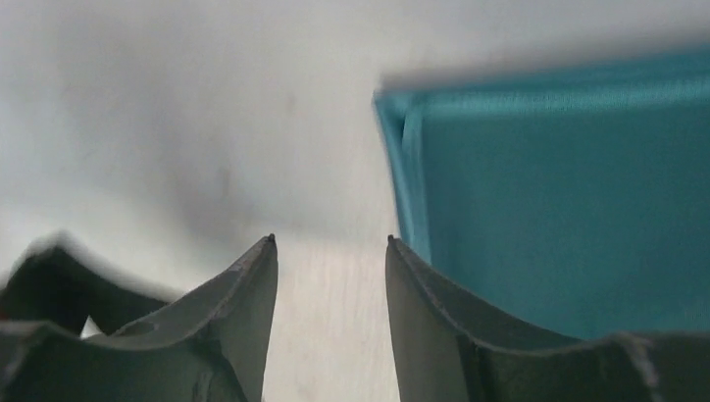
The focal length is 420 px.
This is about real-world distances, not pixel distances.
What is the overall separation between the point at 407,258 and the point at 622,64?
131 mm

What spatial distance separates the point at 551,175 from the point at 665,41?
66 mm

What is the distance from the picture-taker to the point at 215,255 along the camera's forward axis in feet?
0.95

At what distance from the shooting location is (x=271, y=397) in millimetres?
328

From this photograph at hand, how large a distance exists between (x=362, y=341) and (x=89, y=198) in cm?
23.0

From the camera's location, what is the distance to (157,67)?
9.77 inches

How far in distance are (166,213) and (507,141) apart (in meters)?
0.23

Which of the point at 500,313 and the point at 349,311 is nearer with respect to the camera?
the point at 500,313

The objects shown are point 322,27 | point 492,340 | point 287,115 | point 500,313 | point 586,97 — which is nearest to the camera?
point 492,340

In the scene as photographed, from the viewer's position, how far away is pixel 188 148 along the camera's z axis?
263mm

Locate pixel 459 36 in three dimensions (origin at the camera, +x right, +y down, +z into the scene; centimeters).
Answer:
(4.7, -7.4, 19.1)

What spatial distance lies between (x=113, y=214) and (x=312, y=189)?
0.17 meters

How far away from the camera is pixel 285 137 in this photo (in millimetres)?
238

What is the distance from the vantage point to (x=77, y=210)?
321 millimetres

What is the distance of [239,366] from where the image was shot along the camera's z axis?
0.291ft

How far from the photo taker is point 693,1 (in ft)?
0.53

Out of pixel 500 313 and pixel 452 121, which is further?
pixel 452 121

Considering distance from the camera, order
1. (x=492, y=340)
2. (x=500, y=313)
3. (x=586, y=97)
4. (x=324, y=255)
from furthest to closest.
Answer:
1. (x=324, y=255)
2. (x=586, y=97)
3. (x=500, y=313)
4. (x=492, y=340)

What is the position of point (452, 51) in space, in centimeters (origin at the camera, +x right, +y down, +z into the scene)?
(4.5, -6.9, 19.5)

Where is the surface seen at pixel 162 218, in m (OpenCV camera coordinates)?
(-0.137, 0.012, 0.294)

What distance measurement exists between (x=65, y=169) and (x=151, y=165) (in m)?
0.09

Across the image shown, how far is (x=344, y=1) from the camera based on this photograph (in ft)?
0.66

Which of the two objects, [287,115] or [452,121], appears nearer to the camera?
[452,121]
